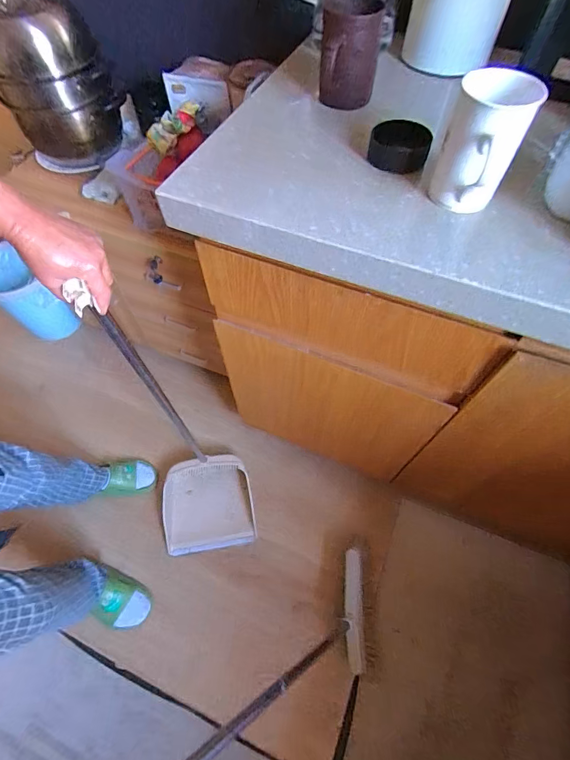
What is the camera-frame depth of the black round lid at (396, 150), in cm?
46.1
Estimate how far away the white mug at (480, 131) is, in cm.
37.7
